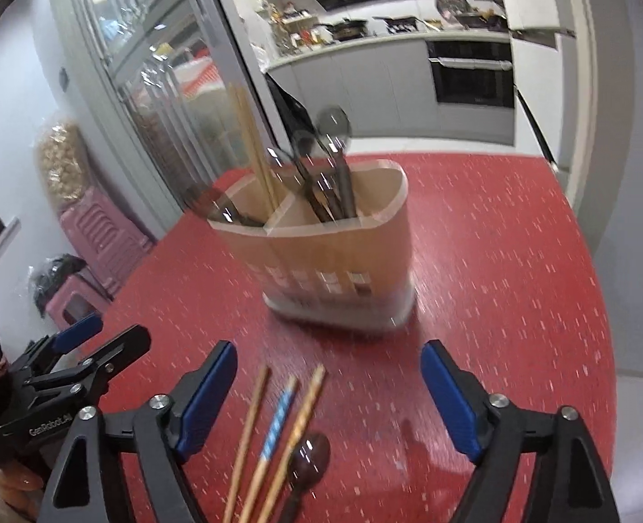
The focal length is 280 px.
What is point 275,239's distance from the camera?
191 millimetres

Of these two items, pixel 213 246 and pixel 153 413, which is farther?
pixel 213 246

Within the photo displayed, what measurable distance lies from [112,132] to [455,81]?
6.148 feet

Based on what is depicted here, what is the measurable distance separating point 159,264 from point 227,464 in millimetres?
407

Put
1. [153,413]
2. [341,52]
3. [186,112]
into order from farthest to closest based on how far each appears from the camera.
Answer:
[341,52]
[186,112]
[153,413]

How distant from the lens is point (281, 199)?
0.244 meters

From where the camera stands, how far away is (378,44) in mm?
1395

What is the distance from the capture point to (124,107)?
757 millimetres

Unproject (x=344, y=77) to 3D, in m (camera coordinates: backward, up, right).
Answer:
(-1.709, 1.344, 0.160)

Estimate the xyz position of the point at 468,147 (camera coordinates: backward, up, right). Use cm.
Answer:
(-153.7, 76.0, 95.9)

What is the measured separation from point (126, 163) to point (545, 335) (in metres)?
1.346

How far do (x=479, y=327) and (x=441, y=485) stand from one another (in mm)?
141

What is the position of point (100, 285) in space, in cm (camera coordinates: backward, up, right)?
(-115.4, -11.6, -120.2)

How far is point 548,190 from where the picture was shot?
0.307 meters

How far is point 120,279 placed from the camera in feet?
4.027

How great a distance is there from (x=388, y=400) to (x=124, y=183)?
54.52 inches

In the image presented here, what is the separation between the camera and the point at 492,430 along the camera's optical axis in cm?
6.0

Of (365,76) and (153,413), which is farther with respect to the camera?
(365,76)

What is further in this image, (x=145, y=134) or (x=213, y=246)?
(x=145, y=134)

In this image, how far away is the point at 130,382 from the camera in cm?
28.7

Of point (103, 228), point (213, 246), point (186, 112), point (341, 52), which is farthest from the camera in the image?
point (341, 52)

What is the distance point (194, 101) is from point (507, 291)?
889 mm

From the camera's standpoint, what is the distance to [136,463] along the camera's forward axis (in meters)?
0.199
